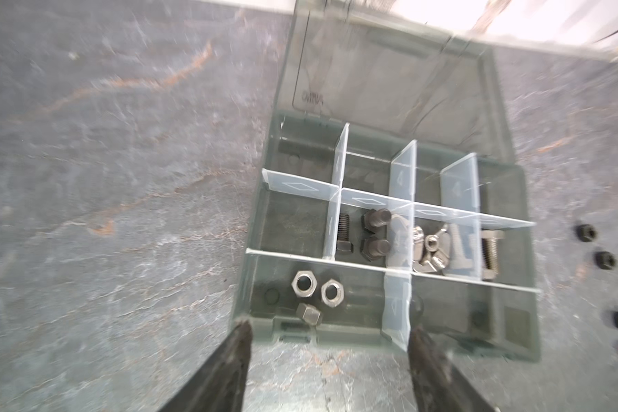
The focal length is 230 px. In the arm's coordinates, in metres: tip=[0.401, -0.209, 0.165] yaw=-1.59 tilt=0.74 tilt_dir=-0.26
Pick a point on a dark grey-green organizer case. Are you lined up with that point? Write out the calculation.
Dark grey-green organizer case: pixel (456, 345)
Going straight down, the gripper lands at: (297, 296)
Gap right in the picture ~ 0.157 m
Gap up in the picture ~ -0.046 m
Picture right, in the arm's axes = (cos(yaw), sin(yaw)) = (cos(-1.59), sin(-1.59)) = (-0.019, -1.000)
Picture up, in the arm's axes = (-sin(yaw), cos(yaw)) = (1.000, -0.019)
Move = gap right * picture right + gap up * picture up = 0.157 * (-0.019, -1.000) + (-0.046) * (1.000, -0.019) = (-0.049, -0.156) m
Goal = tip + move = (0.401, -0.209) + (-0.049, -0.156) = (0.352, -0.365) m
Distance to move = sqrt((-0.049)**2 + (-0.156)**2) = 0.164 m
Lined up (within 0.02 m)? 0.164 >= 0.02, so no
